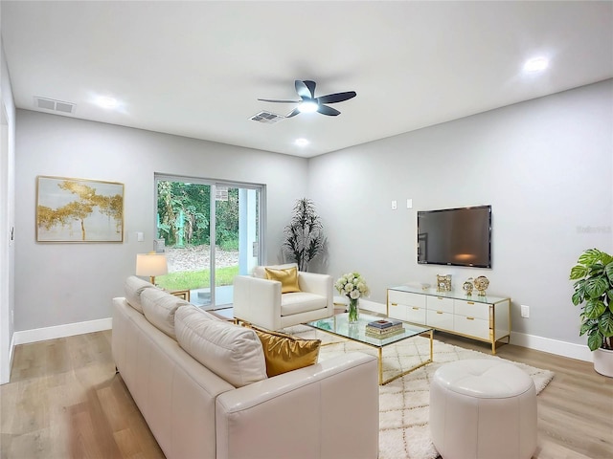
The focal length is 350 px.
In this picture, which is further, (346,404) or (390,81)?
(390,81)

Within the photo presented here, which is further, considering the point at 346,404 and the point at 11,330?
the point at 11,330

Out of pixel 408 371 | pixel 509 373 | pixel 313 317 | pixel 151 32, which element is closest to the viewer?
pixel 509 373

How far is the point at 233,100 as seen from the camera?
12.7ft

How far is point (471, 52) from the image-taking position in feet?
9.27

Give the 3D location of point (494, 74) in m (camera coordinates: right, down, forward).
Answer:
(1.72, -1.42, 3.21)

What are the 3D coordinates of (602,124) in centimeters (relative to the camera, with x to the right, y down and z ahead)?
(283, -100, 336)

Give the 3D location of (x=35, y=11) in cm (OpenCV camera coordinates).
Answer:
(-179, -144, 233)

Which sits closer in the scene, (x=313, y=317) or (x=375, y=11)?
(x=375, y=11)

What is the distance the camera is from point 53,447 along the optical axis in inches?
83.0

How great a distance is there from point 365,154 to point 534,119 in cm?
243

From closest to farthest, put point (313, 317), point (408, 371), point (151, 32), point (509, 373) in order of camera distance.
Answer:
point (509, 373) < point (151, 32) < point (408, 371) < point (313, 317)

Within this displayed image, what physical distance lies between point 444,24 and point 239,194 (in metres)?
4.25

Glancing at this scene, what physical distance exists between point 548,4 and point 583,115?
5.65 feet

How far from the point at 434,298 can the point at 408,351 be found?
2.80ft

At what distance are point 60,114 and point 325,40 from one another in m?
3.50

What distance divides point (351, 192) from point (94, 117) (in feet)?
12.5

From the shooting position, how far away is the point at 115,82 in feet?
11.1

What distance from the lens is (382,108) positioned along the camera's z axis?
4.11 metres

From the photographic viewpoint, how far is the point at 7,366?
2973mm

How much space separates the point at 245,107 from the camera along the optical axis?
13.4ft

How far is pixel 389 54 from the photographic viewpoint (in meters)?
2.86

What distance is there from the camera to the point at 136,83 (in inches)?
134
